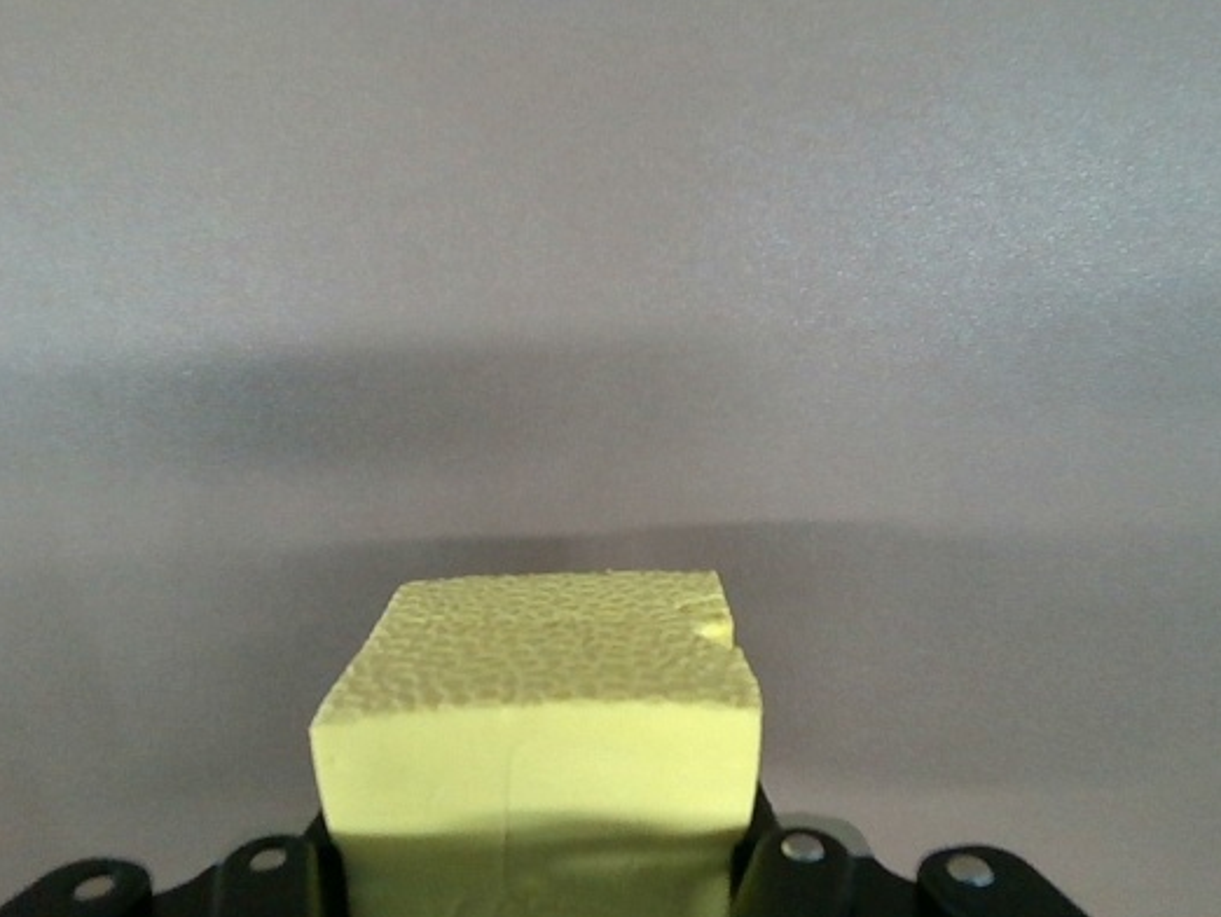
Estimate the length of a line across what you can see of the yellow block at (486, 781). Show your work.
Physical size ≈ 5.7 cm
Edge pixels: (319, 781), (756, 781)
Size in pixels = 756 - 319 = 437 px
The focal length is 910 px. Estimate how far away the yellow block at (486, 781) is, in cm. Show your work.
Depth = focal length * physical size / size in pixels = 910 * 5.7 / 437 = 11.9 cm
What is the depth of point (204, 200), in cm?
22.7
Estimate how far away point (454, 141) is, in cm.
22.1
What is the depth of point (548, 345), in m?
0.225
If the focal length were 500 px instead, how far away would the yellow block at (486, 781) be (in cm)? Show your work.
Depth = focal length * physical size / size in pixels = 500 * 5.7 / 437 = 6.5 cm
